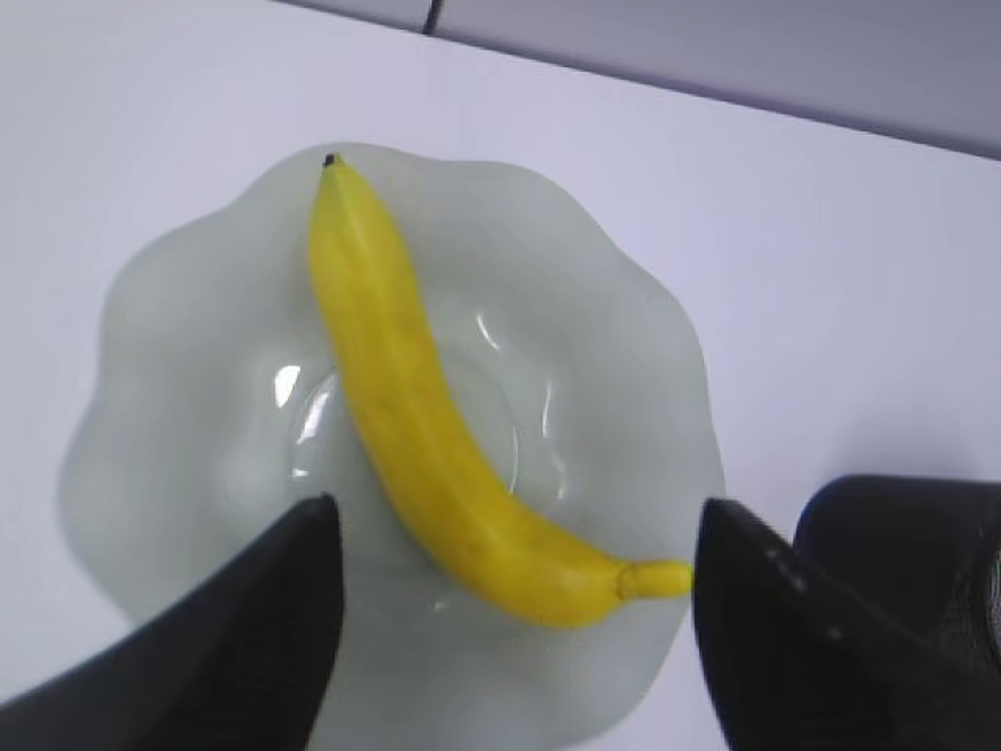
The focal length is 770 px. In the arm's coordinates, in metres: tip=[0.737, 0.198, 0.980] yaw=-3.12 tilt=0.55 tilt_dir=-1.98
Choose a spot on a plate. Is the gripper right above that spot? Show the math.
Plate: pixel (216, 423)
Spot straight below the gripper: (400, 499)
Offset right in the image: about -0.064 m
Offset up in the image: about 0.026 m
Image right, in the arm's axes = (cos(yaw), sin(yaw)) = (cos(-3.12), sin(-3.12)) = (-1.000, -0.022)
Image up, in the arm's axes = (-sin(yaw), cos(yaw)) = (0.022, -1.000)
Move = offset right * image right + offset up * image up = -0.064 * (-1.000, -0.022) + 0.026 * (0.022, -1.000) = (0.065, -0.025) m
New position = tip + move = (0.737, 0.198) + (0.065, -0.025) = (0.802, 0.173) m
Length of the move = sqrt(0.065^2 + (-0.025)^2) = 0.070 m
Lined up (within 0.02 m)? 0.070 >= 0.02, so no
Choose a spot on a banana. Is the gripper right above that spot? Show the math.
Banana: pixel (505, 551)
Spot straight below the gripper: (400, 499)
Offset right in the image: about 0.034 m
Offset up in the image: about -0.017 m
Image right, in the arm's axes = (cos(yaw), sin(yaw)) = (cos(-3.12), sin(-3.12)) = (-1.000, -0.022)
Image up, in the arm's axes = (-sin(yaw), cos(yaw)) = (0.022, -1.000)
Move = offset right * image right + offset up * image up = 0.034 * (-1.000, -0.022) + (-0.017) * (0.022, -1.000) = (-0.034, 0.016) m
New position = tip + move = (0.737, 0.198) + (-0.034, 0.016) = (0.703, 0.214) m
Length of the move = sqrt((-0.034)^2 + 0.016^2) = 0.038 m
Lined up (within 0.02 m)? 0.038 >= 0.02, so no
